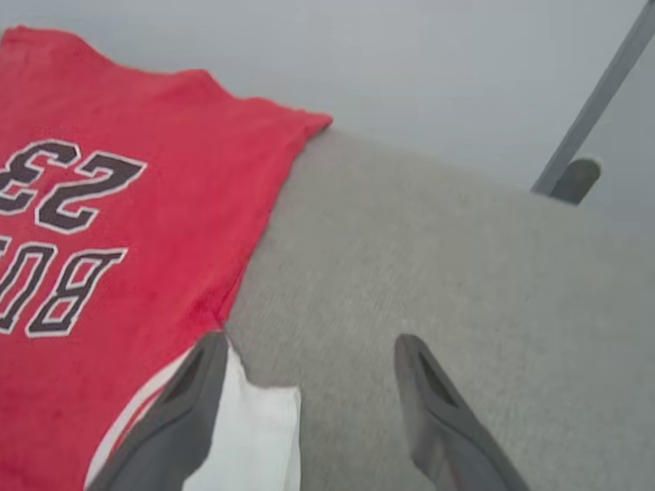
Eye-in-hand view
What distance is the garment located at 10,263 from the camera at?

24.8 centimetres.

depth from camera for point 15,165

29.9 centimetres.

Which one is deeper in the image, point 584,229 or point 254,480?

Point 584,229.

